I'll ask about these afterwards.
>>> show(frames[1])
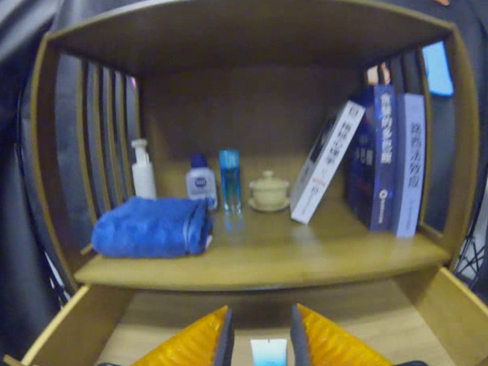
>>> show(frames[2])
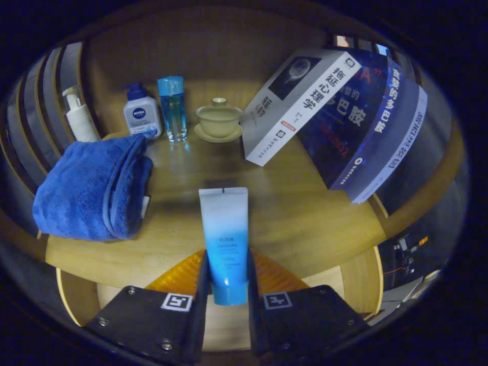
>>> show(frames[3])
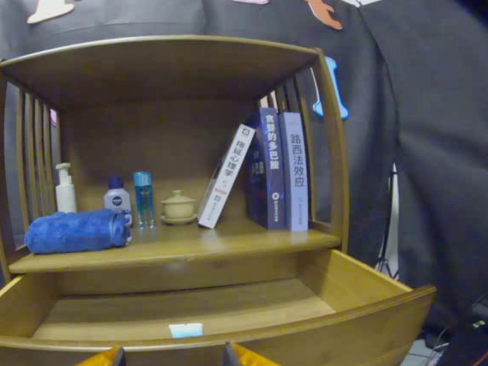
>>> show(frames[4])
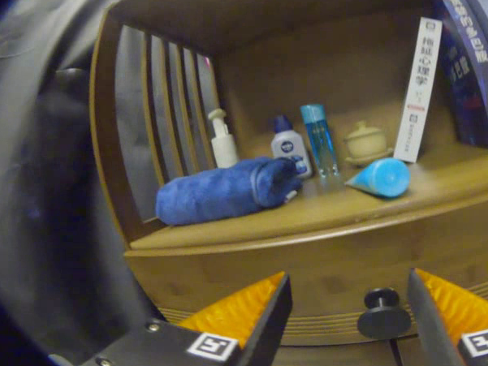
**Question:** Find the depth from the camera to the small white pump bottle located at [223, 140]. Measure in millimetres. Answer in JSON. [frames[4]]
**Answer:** {"estimate_mm": 509}

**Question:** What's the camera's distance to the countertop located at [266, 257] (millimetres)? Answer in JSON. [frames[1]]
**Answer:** {"estimate_mm": 336}

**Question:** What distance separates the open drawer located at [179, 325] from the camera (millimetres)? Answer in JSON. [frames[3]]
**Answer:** {"estimate_mm": 347}

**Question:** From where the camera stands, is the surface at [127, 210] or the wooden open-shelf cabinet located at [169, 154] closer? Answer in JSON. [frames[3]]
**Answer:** {"estimate": "surface at [127, 210]"}

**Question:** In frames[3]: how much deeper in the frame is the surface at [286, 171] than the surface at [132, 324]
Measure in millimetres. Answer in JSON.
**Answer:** {"estimate_mm": 198}

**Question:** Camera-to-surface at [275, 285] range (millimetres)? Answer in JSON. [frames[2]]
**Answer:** {"estimate_mm": 78}

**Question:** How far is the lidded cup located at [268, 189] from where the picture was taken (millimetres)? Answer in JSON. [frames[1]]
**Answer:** {"estimate_mm": 517}

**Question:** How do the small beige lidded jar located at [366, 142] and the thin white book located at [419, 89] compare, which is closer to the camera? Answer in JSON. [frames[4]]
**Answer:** {"estimate": "thin white book"}

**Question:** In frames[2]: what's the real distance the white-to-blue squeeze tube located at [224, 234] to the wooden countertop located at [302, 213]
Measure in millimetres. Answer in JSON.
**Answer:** {"estimate_mm": 123}

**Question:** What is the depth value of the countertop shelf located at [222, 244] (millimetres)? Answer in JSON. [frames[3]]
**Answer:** {"estimate_mm": 433}

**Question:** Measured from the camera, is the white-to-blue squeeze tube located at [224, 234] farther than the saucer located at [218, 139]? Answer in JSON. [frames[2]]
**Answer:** {"estimate": false}

